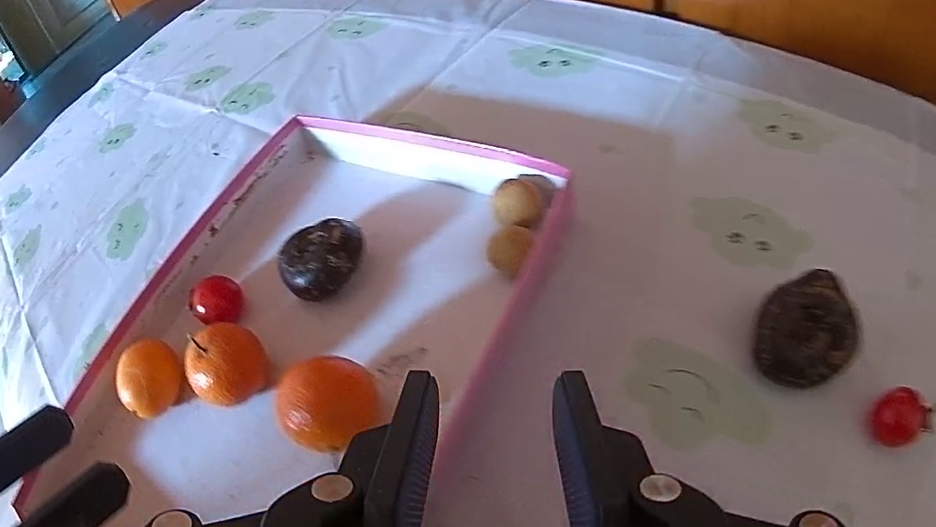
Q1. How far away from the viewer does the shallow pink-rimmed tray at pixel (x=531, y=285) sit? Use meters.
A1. Approx. 0.231 meters.

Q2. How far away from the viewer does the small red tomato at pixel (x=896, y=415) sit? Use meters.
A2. Approx. 0.163 meters.

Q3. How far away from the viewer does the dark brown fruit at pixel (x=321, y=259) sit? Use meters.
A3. Approx. 0.240 meters.

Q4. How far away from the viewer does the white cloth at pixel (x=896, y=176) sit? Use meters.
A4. Approx. 0.255 meters.

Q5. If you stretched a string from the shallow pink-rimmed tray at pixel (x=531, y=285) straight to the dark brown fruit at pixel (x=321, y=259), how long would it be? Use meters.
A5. Approx. 0.097 meters.

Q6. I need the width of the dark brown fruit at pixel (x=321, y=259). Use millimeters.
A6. Approx. 46 millimeters.

